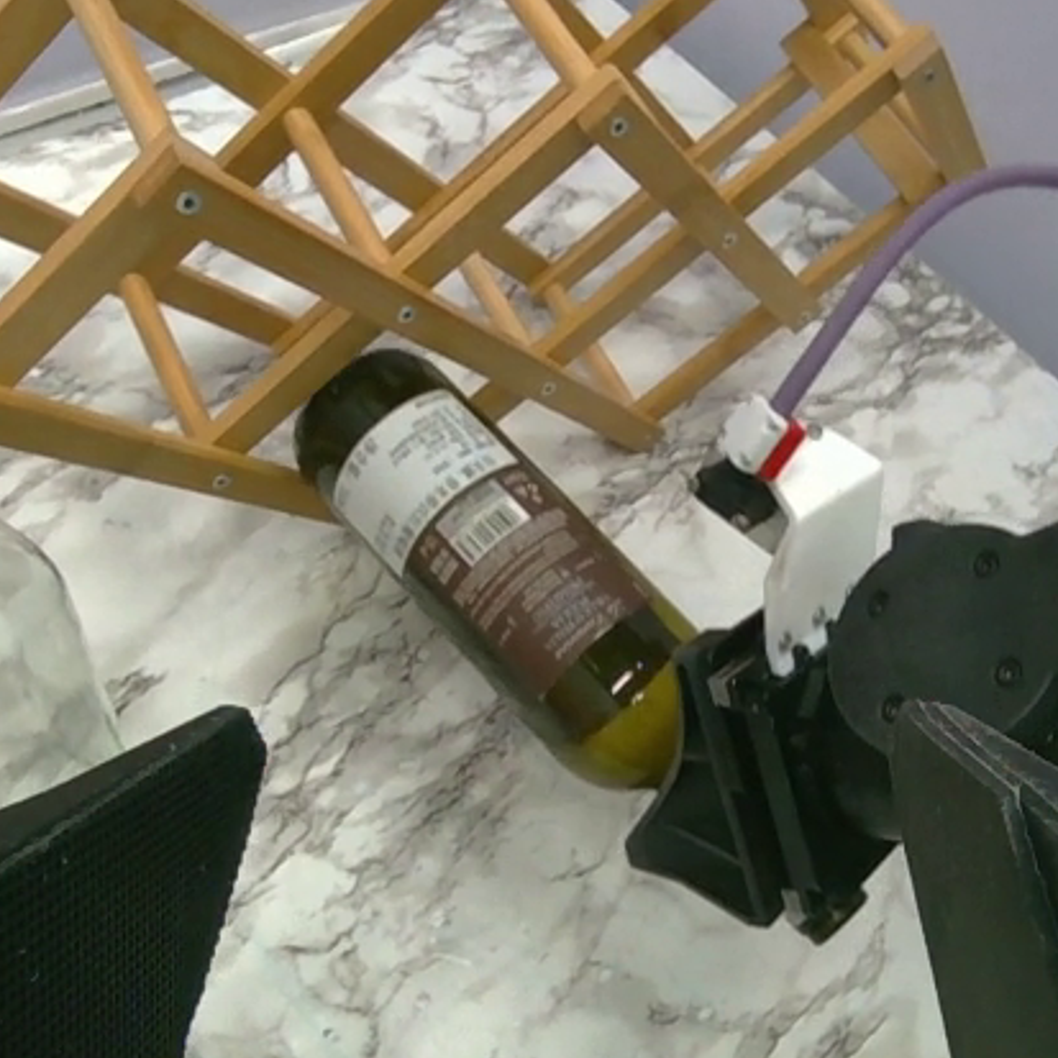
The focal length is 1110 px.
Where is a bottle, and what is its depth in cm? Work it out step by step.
Pixel: (523, 580)
Edge pixels: (443, 628), (574, 506)
Apparent size = √((574 − 443)² + (628 − 506)²) = 179 px
Physical size ≈ 6.8 cm
Depth = focal length × physical size ÷ apparent size = 1110 × 6.8 ÷ 179 = 42.2 cm
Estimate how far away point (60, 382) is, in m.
0.550
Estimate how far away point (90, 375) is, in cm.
55.7
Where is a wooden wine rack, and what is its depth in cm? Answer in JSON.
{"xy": [183, 201], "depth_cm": 32.3}
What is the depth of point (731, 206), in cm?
46.4
